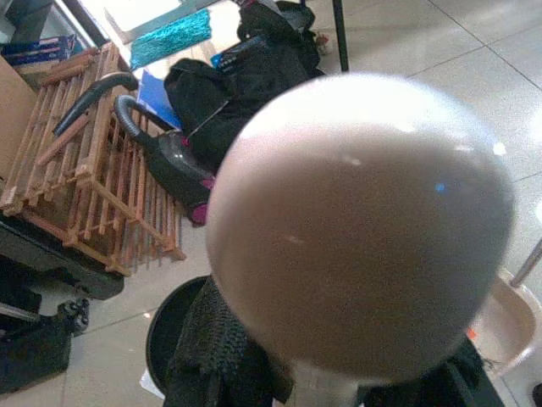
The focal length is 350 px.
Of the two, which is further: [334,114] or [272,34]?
[272,34]

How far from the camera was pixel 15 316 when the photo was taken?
0.97 m

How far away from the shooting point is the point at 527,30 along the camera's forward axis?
118.5 centimetres

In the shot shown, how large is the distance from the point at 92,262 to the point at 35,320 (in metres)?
0.25

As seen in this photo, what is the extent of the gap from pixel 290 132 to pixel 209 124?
3.015ft

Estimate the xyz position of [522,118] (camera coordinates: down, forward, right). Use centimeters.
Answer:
(-24.4, 101.5, 72.6)

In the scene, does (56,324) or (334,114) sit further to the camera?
(56,324)

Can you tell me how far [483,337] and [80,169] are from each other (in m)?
0.95

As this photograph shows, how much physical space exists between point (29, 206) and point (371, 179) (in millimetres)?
990

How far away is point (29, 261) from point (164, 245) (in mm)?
338

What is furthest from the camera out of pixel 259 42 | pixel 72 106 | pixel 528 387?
pixel 259 42

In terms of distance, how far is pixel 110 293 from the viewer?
110.3 centimetres

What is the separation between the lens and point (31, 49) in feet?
3.90

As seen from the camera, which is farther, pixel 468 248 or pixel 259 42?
pixel 259 42

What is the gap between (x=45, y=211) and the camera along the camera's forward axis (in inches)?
35.34

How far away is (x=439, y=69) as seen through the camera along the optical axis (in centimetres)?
121.1

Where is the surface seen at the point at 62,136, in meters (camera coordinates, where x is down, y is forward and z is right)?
(-0.158, 0.836, -0.515)

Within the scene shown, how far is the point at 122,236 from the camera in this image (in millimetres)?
1186

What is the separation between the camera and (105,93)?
0.93 meters

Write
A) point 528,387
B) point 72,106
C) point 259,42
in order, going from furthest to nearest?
point 259,42 > point 72,106 > point 528,387

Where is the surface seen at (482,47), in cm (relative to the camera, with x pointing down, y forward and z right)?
(-53.2, 120.1, 71.8)

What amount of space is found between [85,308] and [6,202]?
45.4 cm

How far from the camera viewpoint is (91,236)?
101.5 cm
